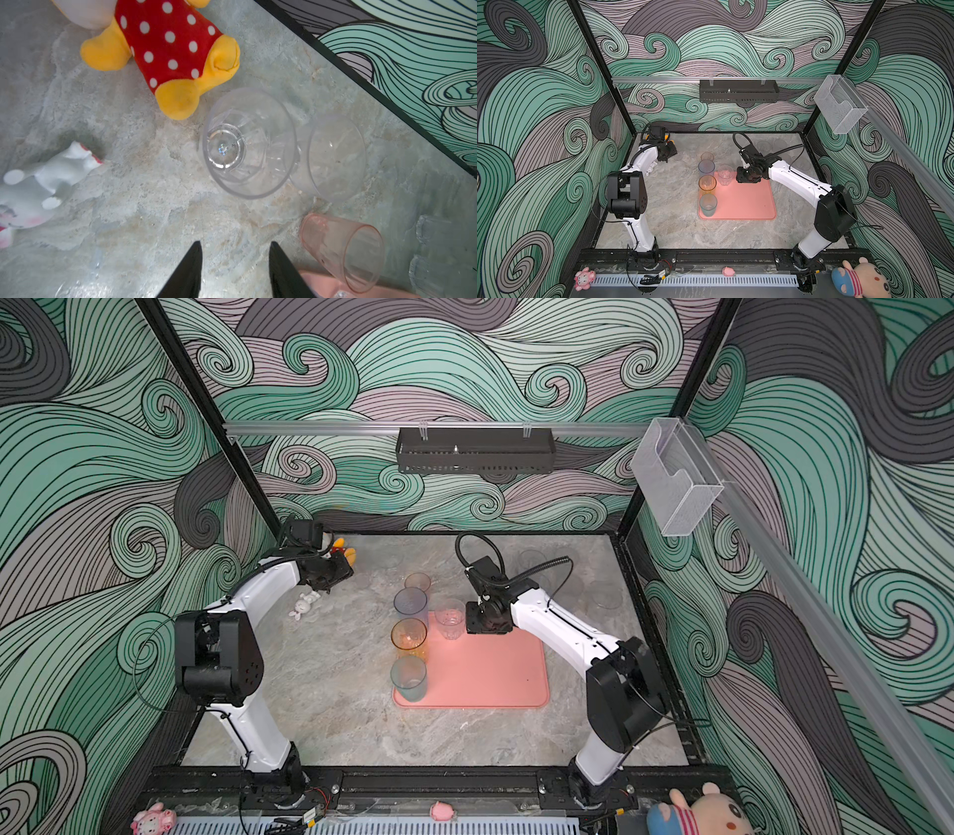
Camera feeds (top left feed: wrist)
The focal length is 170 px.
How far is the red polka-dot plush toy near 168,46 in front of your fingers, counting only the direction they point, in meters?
Close to 0.104 m.
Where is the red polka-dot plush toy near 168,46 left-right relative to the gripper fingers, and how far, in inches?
Estimate: 2.2 in to the left.
